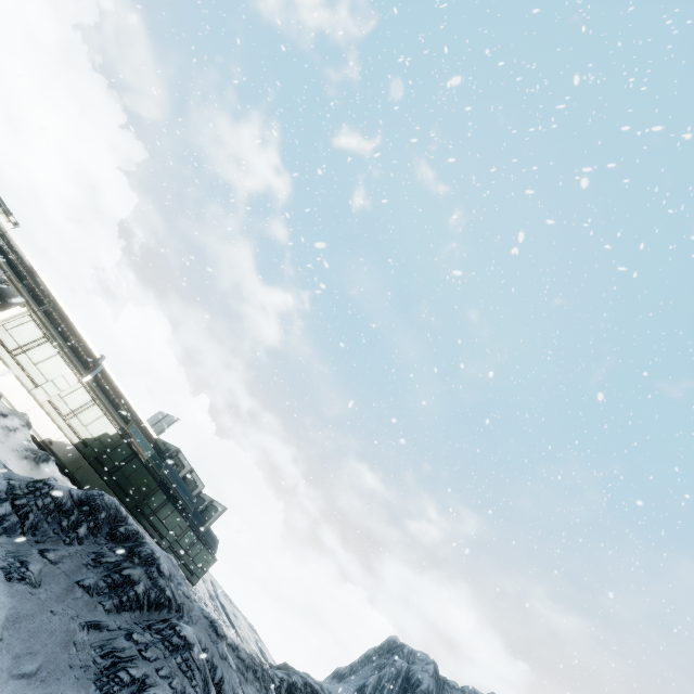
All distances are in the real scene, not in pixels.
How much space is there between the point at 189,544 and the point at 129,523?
19414mm

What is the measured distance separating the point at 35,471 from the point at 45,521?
429 inches

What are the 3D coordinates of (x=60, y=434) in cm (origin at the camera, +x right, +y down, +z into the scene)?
(-1343, 409, 1625)

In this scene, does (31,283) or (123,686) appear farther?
(31,283)

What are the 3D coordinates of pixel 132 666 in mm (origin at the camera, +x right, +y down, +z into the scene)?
(-2152, 3209, 3486)

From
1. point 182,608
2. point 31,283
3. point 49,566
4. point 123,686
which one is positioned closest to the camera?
point 123,686

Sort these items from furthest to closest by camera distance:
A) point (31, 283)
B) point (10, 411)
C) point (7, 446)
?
1. point (31, 283)
2. point (10, 411)
3. point (7, 446)

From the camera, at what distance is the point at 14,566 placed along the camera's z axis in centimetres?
354

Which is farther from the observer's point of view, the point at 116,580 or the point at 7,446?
the point at 7,446

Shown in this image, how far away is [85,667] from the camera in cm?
323

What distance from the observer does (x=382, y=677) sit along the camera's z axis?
92.1 feet

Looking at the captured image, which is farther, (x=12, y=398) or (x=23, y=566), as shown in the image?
(x=12, y=398)

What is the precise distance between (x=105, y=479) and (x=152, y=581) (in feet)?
54.3

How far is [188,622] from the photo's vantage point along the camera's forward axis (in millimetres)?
4871

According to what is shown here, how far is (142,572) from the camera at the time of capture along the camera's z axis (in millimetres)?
4797

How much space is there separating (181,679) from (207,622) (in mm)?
1634

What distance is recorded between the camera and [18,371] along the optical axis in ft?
49.5

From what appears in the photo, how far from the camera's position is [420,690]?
89.6 ft

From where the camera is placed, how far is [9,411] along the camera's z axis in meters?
13.1

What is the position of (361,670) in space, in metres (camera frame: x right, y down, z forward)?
(1.33, 29.31, 31.42)

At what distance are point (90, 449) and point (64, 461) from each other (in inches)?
42.1

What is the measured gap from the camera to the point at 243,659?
20.2 ft

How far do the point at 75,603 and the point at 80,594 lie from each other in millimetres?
156
